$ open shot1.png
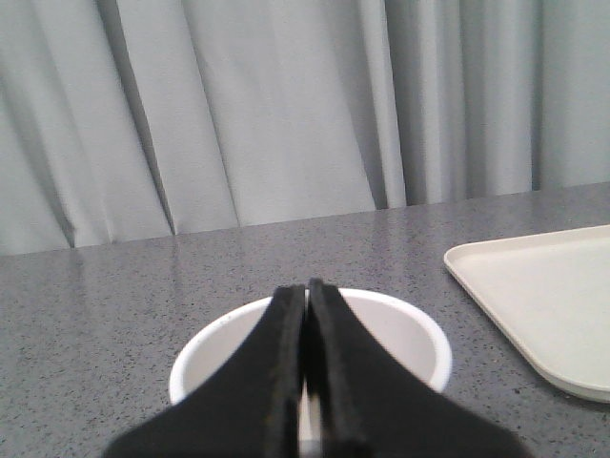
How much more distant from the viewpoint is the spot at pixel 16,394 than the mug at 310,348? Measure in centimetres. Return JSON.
{"estimate_cm": 21}
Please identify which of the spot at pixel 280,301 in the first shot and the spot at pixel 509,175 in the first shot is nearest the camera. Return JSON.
{"estimate": "spot at pixel 280,301 in the first shot"}
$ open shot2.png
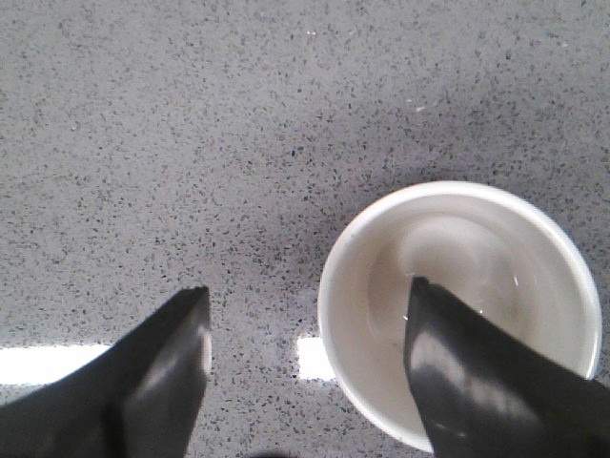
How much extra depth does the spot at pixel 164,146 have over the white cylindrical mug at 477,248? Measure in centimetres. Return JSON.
{"estimate_cm": 5}
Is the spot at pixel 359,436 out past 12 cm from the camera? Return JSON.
{"estimate": true}
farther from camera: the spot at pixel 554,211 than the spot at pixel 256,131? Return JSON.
{"estimate": false}
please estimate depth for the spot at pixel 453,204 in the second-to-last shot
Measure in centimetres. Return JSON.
{"estimate_cm": 62}
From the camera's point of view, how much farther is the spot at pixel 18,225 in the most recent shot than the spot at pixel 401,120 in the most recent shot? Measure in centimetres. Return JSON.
{"estimate_cm": 6}
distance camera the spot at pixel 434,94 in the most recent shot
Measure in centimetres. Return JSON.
{"estimate_cm": 26}
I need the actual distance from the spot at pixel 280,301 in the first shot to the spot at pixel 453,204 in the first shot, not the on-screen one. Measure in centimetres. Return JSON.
{"estimate_cm": 55}
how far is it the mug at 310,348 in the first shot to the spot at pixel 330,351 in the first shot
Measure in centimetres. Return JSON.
{"estimate_cm": 2}
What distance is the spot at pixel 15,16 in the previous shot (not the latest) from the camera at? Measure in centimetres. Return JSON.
{"estimate_cm": 58}
